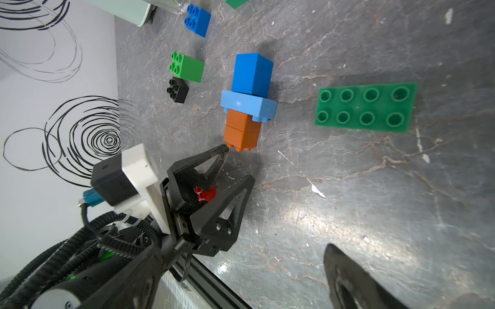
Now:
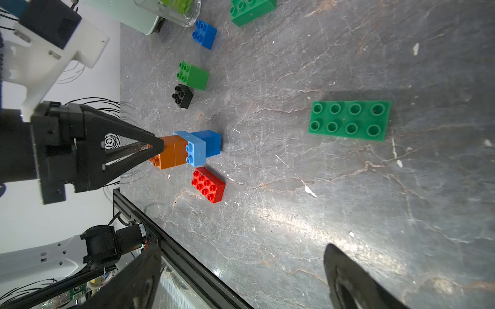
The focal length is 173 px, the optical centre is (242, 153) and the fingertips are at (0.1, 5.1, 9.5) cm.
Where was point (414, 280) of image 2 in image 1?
[443, 295]
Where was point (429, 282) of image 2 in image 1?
[462, 299]
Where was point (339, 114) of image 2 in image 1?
[351, 102]
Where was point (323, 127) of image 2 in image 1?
[332, 118]
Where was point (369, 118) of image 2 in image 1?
[389, 105]
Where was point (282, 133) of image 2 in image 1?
[285, 126]
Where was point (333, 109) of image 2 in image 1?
[345, 96]
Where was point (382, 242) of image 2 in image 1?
[404, 250]
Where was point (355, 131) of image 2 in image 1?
[371, 122]
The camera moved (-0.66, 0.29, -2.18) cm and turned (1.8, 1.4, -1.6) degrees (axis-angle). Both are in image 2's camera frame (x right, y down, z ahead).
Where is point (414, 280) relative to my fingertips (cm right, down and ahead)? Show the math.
Match in image 1: (443, 295)
Lens distortion: small
With the camera's turn undone = (443, 295) rotated by (-1.8, -1.4, 1.6) degrees = (434, 306)
Parallax in y = 306 - 280 = 26 px
Pixels from centre = 306 - 153 = 153 px
Depth = (focal length * move down - pixels from centre * move ahead) / parallax = (173 * 0.29 - 153 * (-2.18)) / 26 = (50.17 - (-333.54)) / 26 = 383.71 / 26 = 14.8 cm
Right of the camera ~ 14.7 cm
Down from the camera ~ 10.1 cm
Offset = (right, down, depth) - fingertips = (14.7, 10.1, 14.8) - (0.1, 5.1, 9.5) = (14.6, 5.0, 5.3) cm
If I closed now, would that point be between the fingertips? no
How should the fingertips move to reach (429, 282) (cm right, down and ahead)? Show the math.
Match in image 1: (462, 299)
Lens distortion: small
With the camera's turn undone = (462, 299) rotated by (-1.8, -1.4, 1.6) degrees = (453, 310)
Parallax in y = 310 - 282 = 28 px
Pixels from centre = 310 - 153 = 157 px
Depth = (focal length * move down - pixels from centre * move ahead) / parallax = (173 * 0.29 - 157 * (-2.18)) / 28 = (50.17 - (-342.26)) / 28 = 392.43 / 28 = 14.0 cm
Right of the camera ~ 15.2 cm
Down from the camera ~ 9.8 cm
Offset = (right, down, depth) - fingertips = (15.2, 9.8, 14.0) - (0.1, 5.1, 9.5) = (15.1, 4.7, 4.5) cm
If I closed now, would that point be between the fingertips? no
